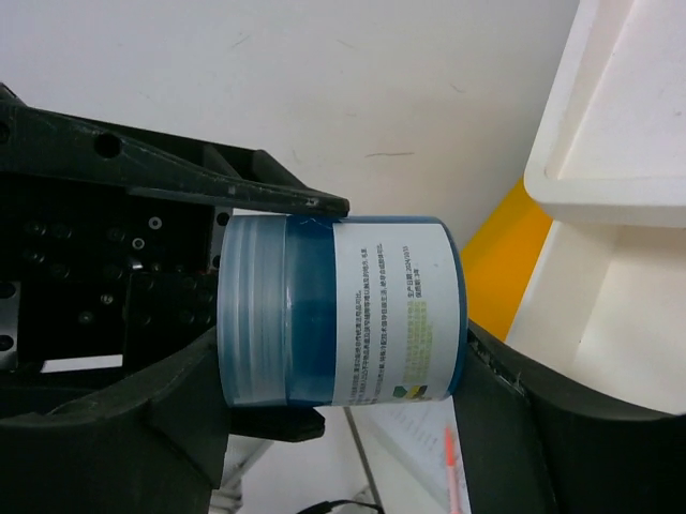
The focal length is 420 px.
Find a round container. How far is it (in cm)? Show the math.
Location: (344, 311)
Edge pixels: (219, 310), (465, 310)
Apparent span = 465 - 219 = 246 px
Real span ~ 6.8 cm
Distance from the camera = focal length * real span / apparent span = 420 * 6.8 / 246 = 11.6 cm
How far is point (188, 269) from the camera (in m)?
0.181
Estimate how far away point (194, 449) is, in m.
0.099
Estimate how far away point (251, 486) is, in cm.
73.8
